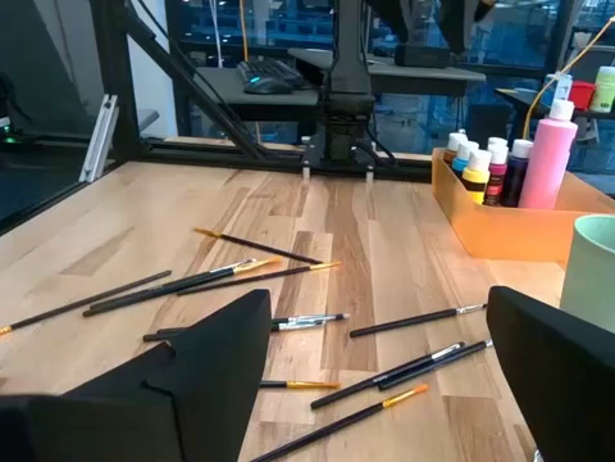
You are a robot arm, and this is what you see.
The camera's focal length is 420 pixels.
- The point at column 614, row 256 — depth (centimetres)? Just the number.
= 26.4
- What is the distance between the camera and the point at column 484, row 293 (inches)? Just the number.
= 16.0
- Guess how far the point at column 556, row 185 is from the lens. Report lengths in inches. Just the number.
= 21.8
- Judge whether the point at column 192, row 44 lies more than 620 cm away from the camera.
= no
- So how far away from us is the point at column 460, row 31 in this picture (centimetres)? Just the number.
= 34.1
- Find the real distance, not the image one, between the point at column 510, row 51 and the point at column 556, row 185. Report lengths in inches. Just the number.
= 127.6
